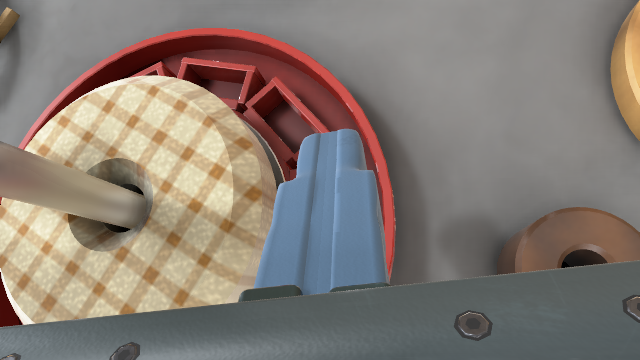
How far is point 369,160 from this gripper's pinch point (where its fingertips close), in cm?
7.8

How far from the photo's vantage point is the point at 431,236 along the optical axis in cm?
22.5

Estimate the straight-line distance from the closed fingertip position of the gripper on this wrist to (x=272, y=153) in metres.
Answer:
0.070

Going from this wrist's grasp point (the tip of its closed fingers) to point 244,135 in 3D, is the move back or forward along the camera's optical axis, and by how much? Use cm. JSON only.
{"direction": "forward", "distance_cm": 3.3}

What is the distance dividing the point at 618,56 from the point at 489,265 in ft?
0.409

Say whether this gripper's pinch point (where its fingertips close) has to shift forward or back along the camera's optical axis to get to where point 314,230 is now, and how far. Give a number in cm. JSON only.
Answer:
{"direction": "back", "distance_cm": 5.0}

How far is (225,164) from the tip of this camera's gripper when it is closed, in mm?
49

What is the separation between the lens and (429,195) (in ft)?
0.758

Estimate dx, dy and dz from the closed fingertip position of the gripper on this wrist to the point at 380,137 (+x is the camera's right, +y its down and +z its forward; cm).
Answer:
(2.9, -1.6, 9.2)

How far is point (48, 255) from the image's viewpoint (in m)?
0.180

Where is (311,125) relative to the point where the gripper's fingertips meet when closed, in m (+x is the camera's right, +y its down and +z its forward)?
(-0.010, -0.020, 0.075)

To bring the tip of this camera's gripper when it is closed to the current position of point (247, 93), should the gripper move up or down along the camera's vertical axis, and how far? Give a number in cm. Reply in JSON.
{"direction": "up", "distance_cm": 3.8}

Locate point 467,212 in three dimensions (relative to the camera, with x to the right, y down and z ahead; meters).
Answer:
(0.077, 0.017, 0.225)

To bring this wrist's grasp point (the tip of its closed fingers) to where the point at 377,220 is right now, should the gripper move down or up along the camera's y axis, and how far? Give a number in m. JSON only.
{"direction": "down", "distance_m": 0.018}

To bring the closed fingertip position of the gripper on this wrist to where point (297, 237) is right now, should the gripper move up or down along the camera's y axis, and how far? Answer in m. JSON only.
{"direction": "down", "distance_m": 0.022}

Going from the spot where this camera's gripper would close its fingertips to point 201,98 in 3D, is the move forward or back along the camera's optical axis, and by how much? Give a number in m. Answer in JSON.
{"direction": "forward", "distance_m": 0.037}

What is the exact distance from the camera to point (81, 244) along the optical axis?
179mm

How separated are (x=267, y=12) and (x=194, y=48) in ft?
0.178

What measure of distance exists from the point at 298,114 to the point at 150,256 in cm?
11.2

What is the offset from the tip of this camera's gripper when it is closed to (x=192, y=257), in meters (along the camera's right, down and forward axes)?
(-0.055, 0.038, 0.015)
